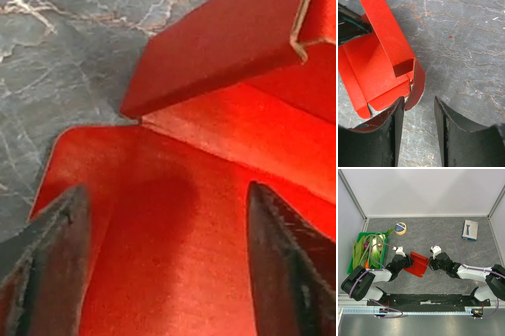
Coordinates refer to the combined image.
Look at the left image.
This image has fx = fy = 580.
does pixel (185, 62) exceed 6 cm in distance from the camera Yes
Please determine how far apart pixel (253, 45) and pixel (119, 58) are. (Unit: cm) About 6.3 cm.
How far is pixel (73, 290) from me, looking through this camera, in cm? The depth is 12.8 cm.
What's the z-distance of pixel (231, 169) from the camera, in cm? I'd say 17.5 cm.
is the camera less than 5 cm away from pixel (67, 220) No
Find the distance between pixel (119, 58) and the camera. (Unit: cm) Its depth is about 16.4 cm.
